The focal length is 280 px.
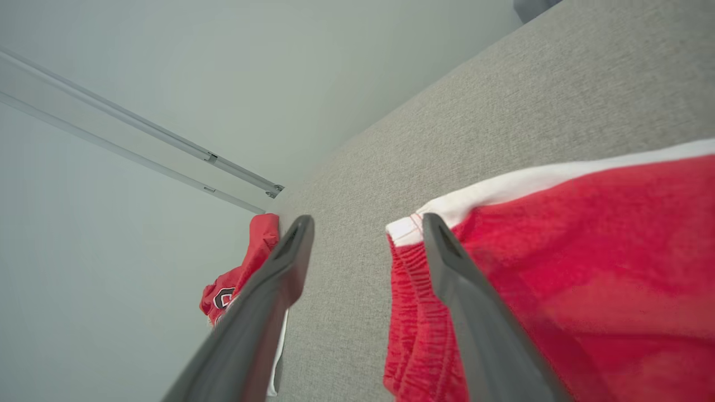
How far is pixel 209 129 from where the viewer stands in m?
0.904

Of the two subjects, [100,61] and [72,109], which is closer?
[100,61]

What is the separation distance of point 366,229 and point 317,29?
0.506 metres

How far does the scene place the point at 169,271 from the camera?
0.819m

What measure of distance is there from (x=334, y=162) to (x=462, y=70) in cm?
21.5

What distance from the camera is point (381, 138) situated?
34.2cm

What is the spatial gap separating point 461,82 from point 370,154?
0.416ft

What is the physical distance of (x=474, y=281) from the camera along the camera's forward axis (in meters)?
0.074

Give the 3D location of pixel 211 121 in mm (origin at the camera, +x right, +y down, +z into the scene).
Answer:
(-465, -251, 870)

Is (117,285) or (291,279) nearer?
(291,279)

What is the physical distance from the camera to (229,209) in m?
0.996

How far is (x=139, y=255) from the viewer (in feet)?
2.585

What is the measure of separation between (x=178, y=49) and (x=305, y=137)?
390mm

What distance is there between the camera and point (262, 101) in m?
0.767

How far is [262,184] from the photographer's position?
1110 mm

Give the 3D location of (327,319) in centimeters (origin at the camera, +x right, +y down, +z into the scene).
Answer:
(-2.7, 11.0, 25.4)

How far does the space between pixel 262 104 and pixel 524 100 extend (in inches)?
28.73

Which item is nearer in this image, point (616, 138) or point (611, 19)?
point (616, 138)

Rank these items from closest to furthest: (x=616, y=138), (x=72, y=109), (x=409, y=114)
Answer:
(x=616, y=138)
(x=409, y=114)
(x=72, y=109)

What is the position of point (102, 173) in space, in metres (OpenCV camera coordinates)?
(-0.751, -0.080, 0.785)

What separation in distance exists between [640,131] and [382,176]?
0.194 metres

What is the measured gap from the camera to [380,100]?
706 millimetres

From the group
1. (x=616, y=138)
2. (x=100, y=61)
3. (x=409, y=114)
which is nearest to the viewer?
(x=616, y=138)
